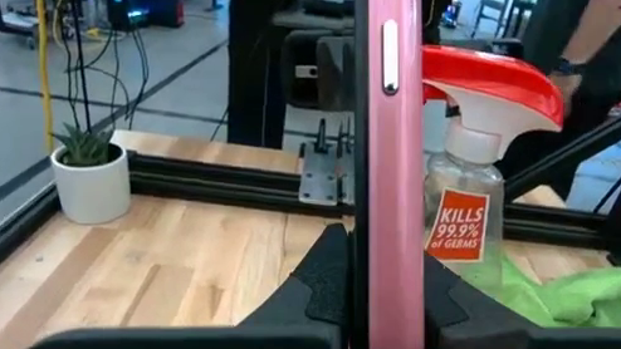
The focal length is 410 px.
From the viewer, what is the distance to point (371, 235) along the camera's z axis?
2.47 inches

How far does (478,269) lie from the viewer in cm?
24.0

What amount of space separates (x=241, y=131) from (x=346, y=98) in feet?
1.915

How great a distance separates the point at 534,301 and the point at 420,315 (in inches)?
14.49

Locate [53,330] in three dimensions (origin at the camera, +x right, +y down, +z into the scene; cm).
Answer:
(-21.7, 13.2, 35.0)

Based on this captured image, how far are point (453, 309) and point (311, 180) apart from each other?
52.2 cm

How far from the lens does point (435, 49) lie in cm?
19.1

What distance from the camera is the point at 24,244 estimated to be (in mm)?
436

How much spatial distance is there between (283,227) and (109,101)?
2631mm

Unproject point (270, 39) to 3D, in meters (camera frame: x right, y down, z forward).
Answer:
(-0.074, -0.255, 0.772)

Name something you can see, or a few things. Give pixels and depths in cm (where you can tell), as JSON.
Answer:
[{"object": "person", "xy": [607, 8]}, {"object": "clear plastic spray bottle", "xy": [464, 216]}, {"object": "small potted plant", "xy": [88, 170], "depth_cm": 44.6}]

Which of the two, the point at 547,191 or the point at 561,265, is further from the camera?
the point at 547,191

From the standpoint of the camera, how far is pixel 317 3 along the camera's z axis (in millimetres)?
787

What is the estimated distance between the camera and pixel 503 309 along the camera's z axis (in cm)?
6.2

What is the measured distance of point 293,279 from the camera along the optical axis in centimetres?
7.4

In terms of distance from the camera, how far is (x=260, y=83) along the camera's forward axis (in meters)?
0.818

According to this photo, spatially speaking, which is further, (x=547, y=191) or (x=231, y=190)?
(x=547, y=191)

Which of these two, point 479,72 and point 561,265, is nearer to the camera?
point 479,72
